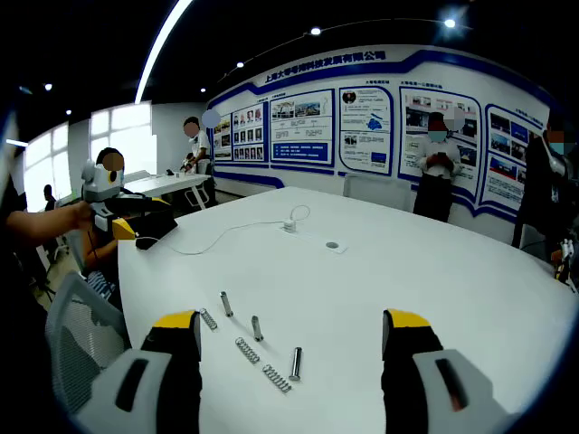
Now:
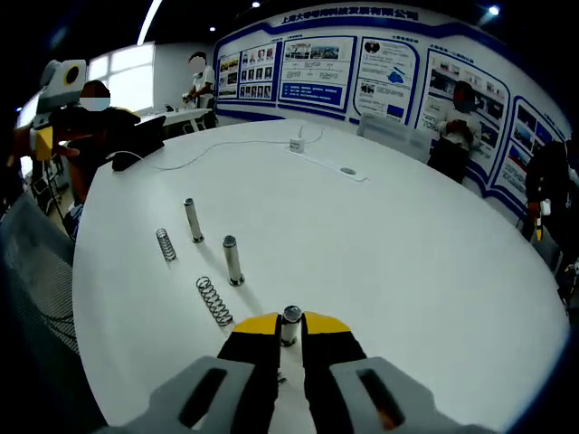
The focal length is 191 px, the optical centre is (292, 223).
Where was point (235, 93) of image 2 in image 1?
[230, 155]
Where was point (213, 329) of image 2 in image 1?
[249, 366]
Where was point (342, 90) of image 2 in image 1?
[328, 146]
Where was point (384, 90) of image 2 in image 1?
[366, 139]
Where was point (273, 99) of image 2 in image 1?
[266, 160]
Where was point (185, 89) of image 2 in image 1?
[183, 153]
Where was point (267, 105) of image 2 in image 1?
[260, 166]
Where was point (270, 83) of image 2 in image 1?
[262, 145]
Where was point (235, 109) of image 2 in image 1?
[231, 172]
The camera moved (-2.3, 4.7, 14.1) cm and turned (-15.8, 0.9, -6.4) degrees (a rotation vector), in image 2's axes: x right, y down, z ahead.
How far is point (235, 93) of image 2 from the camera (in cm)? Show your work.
Same point in image 1: (230, 155)
Lens distortion: too large to triangulate
Depth by eye ≈ 309.8 cm
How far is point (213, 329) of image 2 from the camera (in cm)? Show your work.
Same point in image 1: (249, 366)
Lens distortion: too large to triangulate
Depth by eye ≈ 14.0 cm
